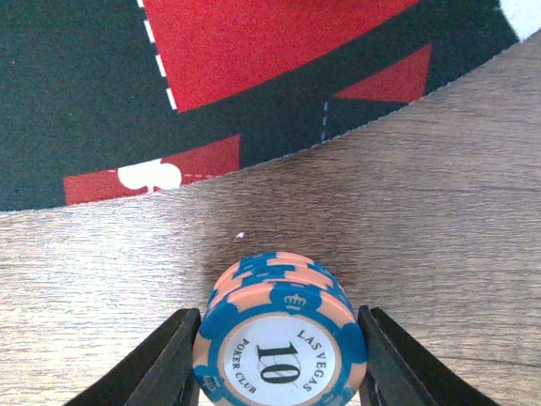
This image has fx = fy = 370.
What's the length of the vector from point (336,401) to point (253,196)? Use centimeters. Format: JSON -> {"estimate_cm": 5.3}
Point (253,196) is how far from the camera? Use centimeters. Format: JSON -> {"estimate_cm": 9.6}
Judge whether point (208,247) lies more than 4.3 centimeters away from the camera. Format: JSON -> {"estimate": true}
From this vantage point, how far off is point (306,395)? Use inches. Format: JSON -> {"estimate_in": 3.4}
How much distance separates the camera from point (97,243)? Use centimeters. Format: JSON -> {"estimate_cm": 10.0}
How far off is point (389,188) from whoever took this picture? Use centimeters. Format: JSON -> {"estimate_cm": 9.5}
